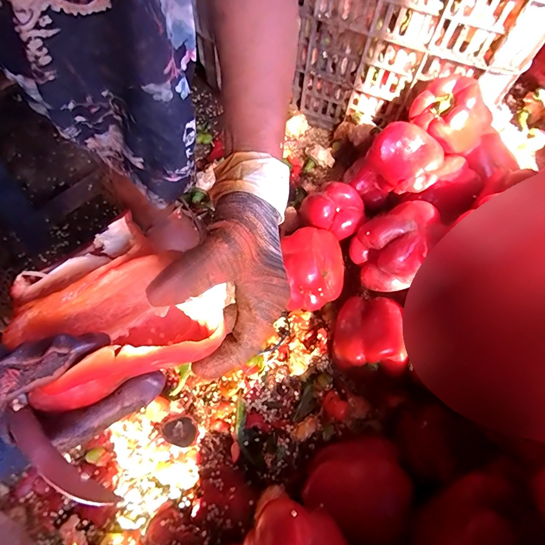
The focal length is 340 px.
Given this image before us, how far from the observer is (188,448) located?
384mm

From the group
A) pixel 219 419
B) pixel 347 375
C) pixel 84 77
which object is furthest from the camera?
pixel 347 375

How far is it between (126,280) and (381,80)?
1.624 feet

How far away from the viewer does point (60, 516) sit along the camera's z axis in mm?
364

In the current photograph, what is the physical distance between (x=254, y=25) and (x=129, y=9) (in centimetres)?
16.0

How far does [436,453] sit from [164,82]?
1.246 feet

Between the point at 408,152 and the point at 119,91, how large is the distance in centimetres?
38.2

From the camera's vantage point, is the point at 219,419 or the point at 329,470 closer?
the point at 329,470

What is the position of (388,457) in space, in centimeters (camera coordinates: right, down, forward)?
(11.4, 18.2, 33.8)

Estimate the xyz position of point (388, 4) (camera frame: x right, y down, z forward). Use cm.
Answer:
(15.1, -34.9, 44.8)

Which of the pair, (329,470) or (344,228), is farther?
(344,228)

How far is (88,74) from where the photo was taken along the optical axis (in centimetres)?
16.9

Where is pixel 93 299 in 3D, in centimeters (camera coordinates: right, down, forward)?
(-12.5, 1.9, 24.1)

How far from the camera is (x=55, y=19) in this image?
13.4 cm

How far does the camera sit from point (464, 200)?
466mm

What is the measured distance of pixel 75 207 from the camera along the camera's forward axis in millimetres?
513

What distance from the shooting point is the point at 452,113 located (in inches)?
17.22

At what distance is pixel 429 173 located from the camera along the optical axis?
449 millimetres

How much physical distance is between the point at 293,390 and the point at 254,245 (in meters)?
0.25

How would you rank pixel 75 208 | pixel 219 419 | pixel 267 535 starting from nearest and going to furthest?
pixel 267 535
pixel 219 419
pixel 75 208

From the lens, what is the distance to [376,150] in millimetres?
468

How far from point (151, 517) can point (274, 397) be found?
173mm

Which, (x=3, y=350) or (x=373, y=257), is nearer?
(x=3, y=350)
